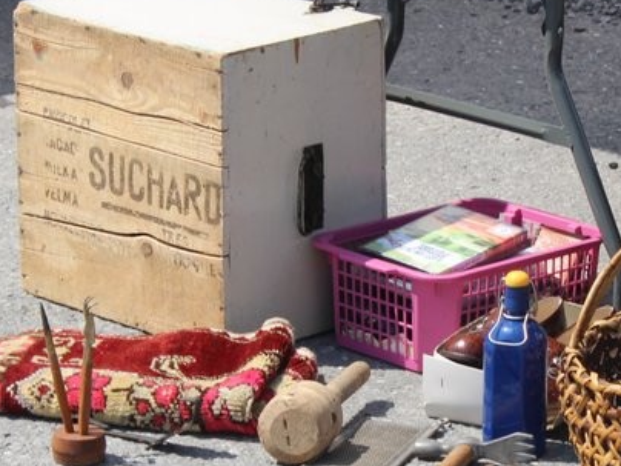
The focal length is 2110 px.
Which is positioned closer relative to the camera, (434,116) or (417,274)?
(417,274)

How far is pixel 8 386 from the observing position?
4.09 metres

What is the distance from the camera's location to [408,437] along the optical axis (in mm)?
3979

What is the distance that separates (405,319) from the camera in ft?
14.3

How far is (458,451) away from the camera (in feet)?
12.5

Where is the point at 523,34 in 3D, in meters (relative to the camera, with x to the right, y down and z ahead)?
(0.71, -0.67, 7.07)

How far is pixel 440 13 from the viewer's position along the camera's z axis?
24.1ft

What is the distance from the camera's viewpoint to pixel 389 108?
6285 mm

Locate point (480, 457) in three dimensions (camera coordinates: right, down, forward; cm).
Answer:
(31, 41, 388)

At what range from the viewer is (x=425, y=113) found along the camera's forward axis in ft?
20.4

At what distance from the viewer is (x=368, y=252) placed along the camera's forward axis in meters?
4.39

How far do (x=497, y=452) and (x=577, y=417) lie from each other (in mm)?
259

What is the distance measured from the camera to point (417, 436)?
3.99 metres

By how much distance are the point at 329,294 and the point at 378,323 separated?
0.61ft

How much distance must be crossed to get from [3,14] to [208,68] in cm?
325

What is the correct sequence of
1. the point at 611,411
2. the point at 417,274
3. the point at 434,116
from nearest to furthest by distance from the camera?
the point at 611,411 < the point at 417,274 < the point at 434,116

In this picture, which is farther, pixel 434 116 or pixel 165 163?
pixel 434 116

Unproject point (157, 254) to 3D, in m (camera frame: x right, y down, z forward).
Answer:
(-0.32, 0.05, 4.44)

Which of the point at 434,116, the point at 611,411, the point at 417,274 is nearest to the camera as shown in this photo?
the point at 611,411

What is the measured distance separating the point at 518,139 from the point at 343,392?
2.15 meters

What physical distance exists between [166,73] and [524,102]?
7.47ft

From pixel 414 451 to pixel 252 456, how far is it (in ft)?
1.00

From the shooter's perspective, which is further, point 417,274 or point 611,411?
point 417,274
